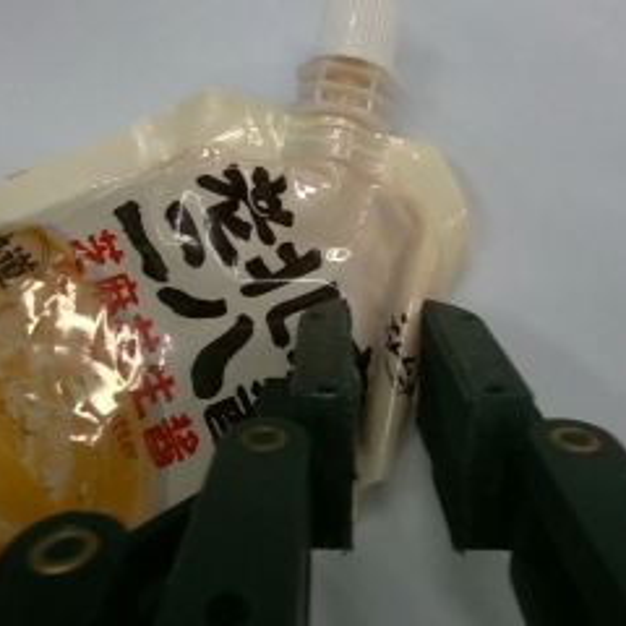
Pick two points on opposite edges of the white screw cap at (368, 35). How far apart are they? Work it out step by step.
True size ≈ 1.6 cm
Edge pixels: (320, 32), (398, 38)
Apparent size = sqrt((398 - 320)^2 + (38 - 32)^2) = 78 px
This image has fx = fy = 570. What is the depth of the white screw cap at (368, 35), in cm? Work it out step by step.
Depth = focal length * true size / apparent size = 570 * 1.6 / 78 = 11.7 cm
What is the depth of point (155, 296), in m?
0.106
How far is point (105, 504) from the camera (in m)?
0.091
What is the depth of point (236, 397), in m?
0.101
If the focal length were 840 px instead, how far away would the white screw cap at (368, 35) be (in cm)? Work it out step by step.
Depth = focal length * true size / apparent size = 840 * 1.6 / 78 = 17.2 cm
